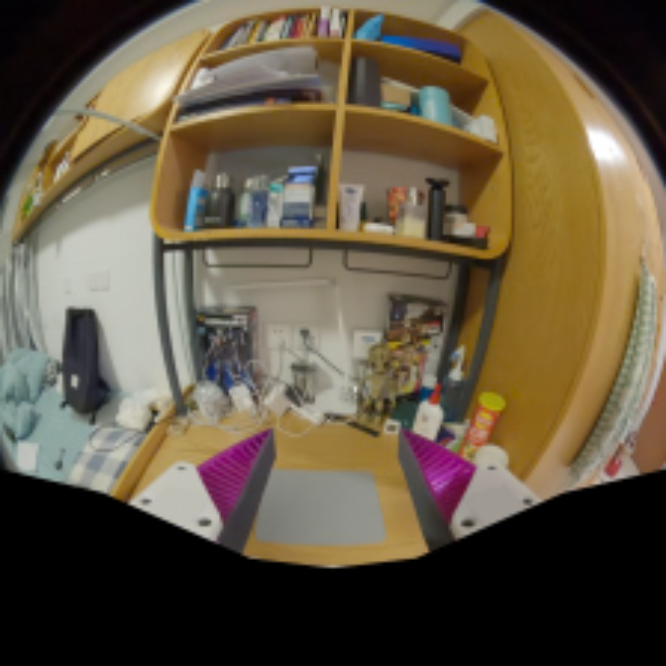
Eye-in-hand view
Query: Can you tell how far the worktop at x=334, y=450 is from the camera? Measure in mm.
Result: 655 mm.
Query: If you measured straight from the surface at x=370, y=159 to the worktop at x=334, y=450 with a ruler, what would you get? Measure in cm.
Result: 83.0 cm.
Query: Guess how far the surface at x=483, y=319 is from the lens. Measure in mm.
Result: 620 mm.
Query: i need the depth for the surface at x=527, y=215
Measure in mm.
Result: 420 mm.
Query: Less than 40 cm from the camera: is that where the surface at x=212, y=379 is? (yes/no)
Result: No.
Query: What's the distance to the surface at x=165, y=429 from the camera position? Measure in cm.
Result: 61.6 cm.
